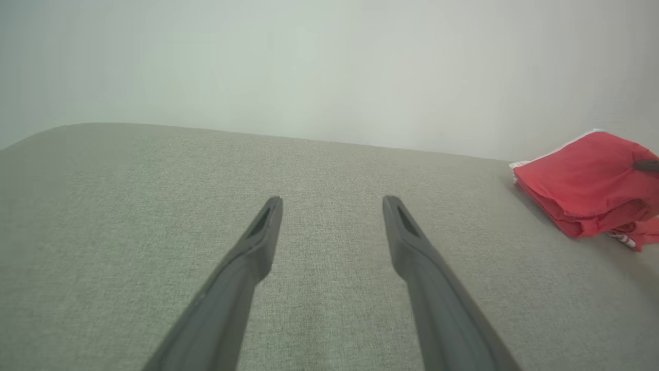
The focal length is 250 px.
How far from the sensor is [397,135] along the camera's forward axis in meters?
0.67

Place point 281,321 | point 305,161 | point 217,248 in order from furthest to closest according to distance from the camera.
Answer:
point 305,161
point 217,248
point 281,321

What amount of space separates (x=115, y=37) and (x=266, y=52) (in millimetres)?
289

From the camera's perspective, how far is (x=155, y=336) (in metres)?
0.15

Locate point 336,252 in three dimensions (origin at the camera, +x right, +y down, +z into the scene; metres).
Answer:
(0.006, 0.052, 0.232)

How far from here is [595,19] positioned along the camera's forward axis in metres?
0.57

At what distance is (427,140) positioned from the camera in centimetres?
69.1

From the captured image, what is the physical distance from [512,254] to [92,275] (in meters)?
0.39

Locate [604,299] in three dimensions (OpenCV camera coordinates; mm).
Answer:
(295, 111, 250)

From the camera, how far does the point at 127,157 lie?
0.990 ft

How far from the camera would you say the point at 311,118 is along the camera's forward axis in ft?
1.99

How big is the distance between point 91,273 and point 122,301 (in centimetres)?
3.7

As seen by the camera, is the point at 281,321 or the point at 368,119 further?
the point at 368,119

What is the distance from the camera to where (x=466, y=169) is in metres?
0.45

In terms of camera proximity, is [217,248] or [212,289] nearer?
[212,289]

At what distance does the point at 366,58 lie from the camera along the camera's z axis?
551 millimetres

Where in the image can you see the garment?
[582,180]

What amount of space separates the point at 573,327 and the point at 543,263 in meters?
0.07
